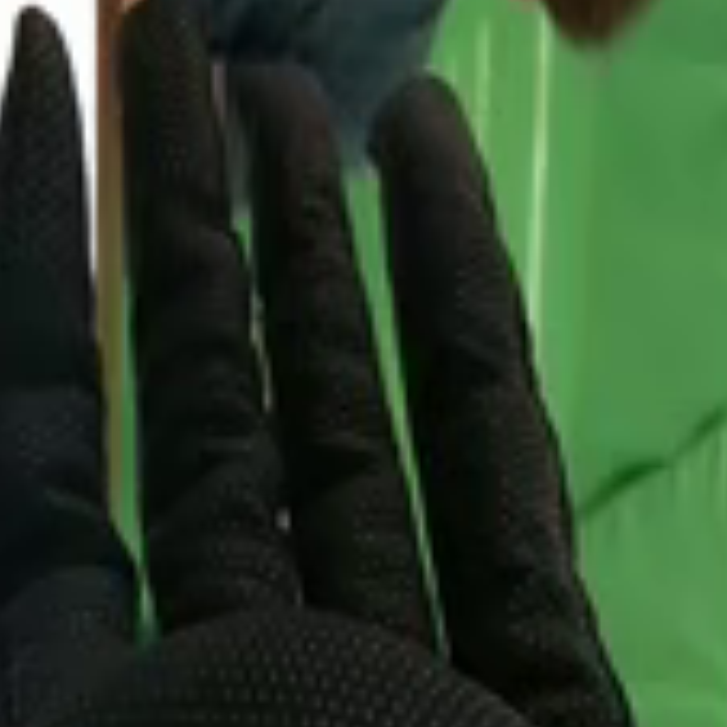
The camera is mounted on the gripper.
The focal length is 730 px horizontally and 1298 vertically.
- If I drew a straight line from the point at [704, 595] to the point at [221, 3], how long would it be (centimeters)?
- 119.2 centimeters
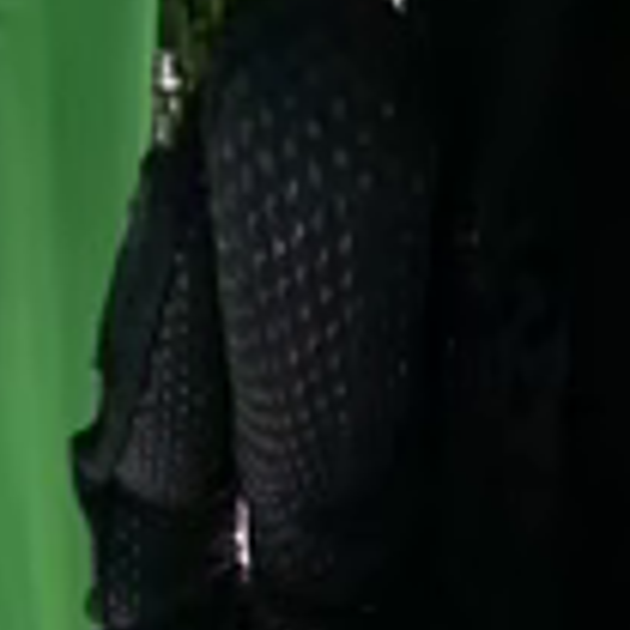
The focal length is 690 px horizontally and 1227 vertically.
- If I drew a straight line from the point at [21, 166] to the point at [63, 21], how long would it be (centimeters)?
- 17.8 centimeters
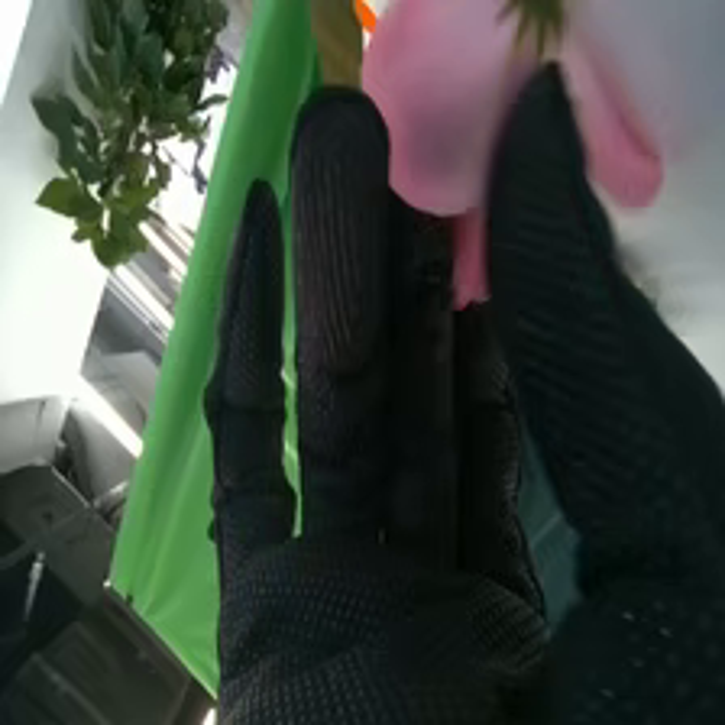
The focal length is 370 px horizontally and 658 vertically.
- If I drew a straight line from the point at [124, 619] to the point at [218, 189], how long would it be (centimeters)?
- 203.3 centimeters
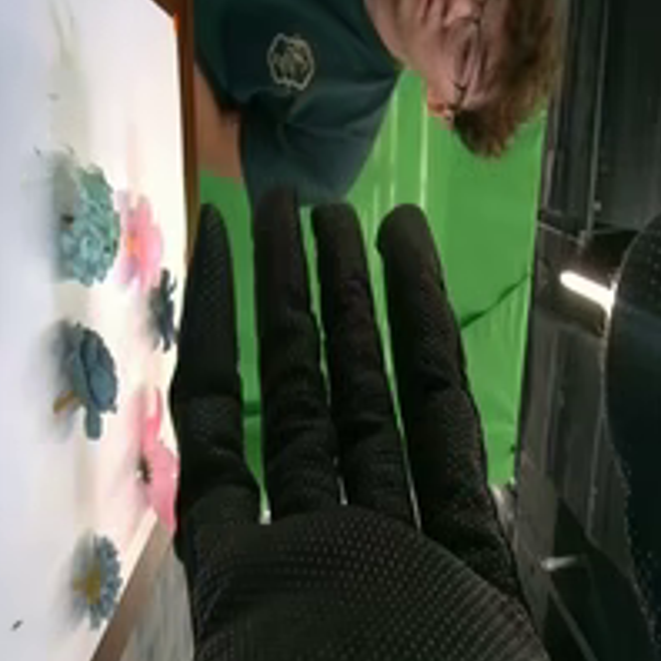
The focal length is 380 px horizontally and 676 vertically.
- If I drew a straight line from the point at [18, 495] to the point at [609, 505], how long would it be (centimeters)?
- 273.6 centimeters
